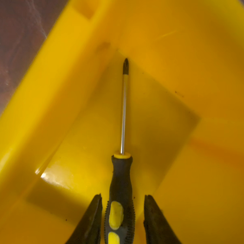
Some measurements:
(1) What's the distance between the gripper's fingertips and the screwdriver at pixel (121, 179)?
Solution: My estimate: 1.8 cm.
